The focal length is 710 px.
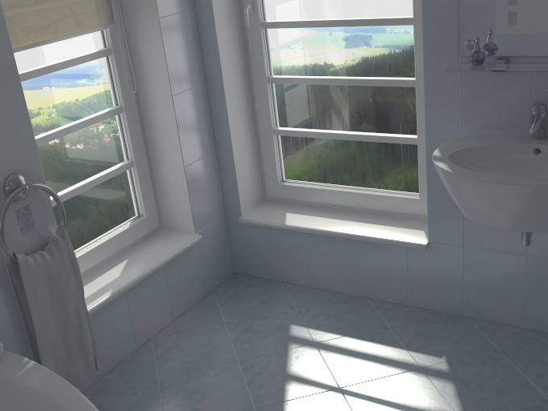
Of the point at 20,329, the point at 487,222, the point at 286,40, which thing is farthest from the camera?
the point at 286,40

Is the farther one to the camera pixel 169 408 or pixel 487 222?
pixel 169 408

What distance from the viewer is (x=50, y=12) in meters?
2.74

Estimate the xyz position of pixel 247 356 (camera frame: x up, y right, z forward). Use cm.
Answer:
(-63, -11, 296)

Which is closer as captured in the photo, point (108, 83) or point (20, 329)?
point (20, 329)

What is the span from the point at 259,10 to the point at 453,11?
1.00 metres

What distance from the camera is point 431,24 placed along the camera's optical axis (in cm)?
266

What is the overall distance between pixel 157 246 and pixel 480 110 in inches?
61.0

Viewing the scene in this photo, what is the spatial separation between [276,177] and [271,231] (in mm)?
287

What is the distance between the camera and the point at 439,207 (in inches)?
115

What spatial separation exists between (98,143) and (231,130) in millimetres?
641

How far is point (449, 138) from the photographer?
2.80 m

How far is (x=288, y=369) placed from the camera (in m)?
2.84

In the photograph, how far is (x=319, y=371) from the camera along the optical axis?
9.21ft

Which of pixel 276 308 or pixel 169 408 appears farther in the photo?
pixel 276 308

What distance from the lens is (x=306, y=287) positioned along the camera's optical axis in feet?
11.4

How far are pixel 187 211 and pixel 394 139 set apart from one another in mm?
1011

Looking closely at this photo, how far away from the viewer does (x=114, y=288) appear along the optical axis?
2.94m

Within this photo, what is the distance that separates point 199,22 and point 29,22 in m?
0.81

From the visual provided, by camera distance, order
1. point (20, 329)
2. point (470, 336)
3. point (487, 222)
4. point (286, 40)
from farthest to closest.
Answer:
point (286, 40)
point (470, 336)
point (20, 329)
point (487, 222)

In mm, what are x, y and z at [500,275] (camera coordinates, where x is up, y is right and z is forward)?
(-285, 926, 2897)

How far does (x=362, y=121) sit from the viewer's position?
126 inches

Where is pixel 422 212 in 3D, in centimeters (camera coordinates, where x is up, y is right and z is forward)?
(-3, 67, 320)
